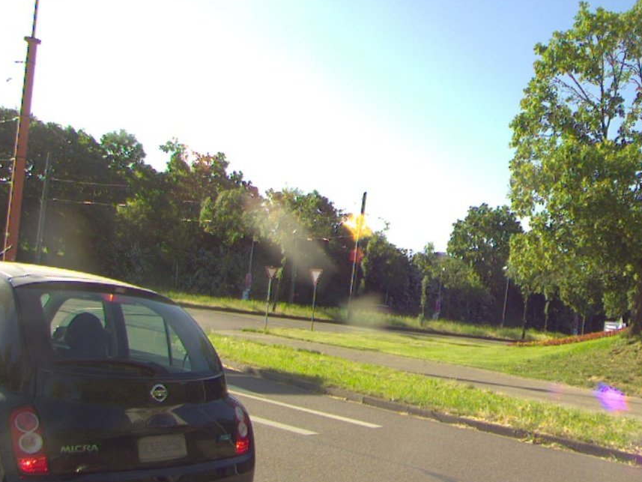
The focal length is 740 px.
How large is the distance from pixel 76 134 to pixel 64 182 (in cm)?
657

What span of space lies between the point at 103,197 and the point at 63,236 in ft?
15.3

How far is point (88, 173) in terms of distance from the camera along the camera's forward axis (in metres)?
69.0

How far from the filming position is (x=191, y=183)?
7914 centimetres

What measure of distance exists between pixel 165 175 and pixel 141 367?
77.2m

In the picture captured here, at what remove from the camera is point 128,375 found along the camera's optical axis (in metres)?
4.04

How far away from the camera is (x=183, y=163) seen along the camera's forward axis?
259 ft

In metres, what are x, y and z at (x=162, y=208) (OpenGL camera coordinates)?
(-15.11, 2.84, -77.23)

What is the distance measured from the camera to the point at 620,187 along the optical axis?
19400 millimetres

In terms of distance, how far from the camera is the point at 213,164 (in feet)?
269

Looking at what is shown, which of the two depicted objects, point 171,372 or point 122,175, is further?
point 122,175

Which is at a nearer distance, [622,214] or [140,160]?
[622,214]

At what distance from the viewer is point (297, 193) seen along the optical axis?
159ft

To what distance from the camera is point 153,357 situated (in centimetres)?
417

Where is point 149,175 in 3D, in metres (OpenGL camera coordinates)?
(-16.72, 6.09, -79.98)

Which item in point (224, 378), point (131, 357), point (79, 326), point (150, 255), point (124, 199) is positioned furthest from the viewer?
point (150, 255)

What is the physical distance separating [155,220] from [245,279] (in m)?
10.1

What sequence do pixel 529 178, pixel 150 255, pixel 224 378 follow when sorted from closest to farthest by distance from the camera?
1. pixel 224 378
2. pixel 529 178
3. pixel 150 255

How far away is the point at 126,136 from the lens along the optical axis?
3133 inches

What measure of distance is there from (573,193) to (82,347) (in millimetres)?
18350

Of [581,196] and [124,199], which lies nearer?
[581,196]

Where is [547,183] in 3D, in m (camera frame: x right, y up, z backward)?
(7.00, 1.75, -22.37)

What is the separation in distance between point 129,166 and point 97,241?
27.4 feet
